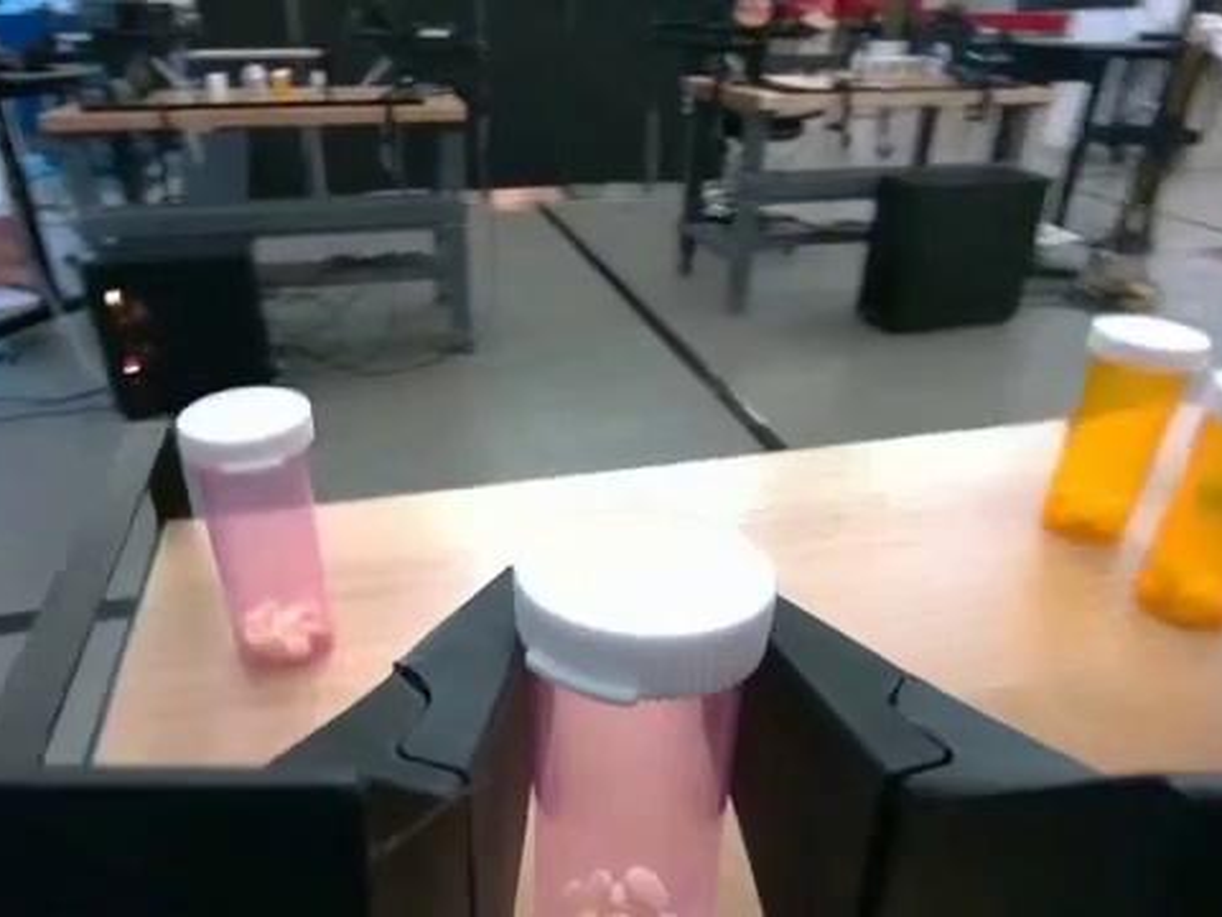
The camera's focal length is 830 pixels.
Q: Between the pink medicine bottle at (245, 424) and the white cap at (642, 589), which is further from where the shot was taken?
A: pink medicine bottle
Q: Looking at the picture, what's the actual width of the white cap at (642, 589)? [inches] A rough figure will do.
A: 1
